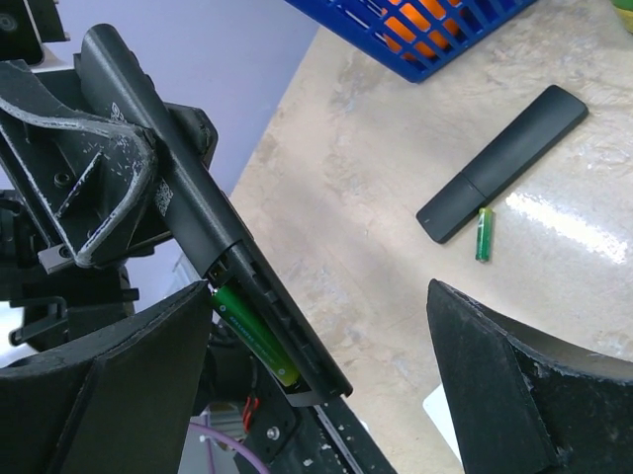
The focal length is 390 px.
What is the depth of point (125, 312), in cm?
28.2
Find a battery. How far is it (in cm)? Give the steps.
Pixel: (233, 310)
Opposite edges: (216, 289), (297, 378)
Span in the image = sqrt((297 - 216)^2 + (378 - 289)^2) = 120 px
True span: about 4.3 cm
Depth = focal length * true span / span in the image = 390 * 4.3 / 120 = 14.0 cm
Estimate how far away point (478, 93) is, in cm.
35.5
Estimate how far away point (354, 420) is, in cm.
37.4
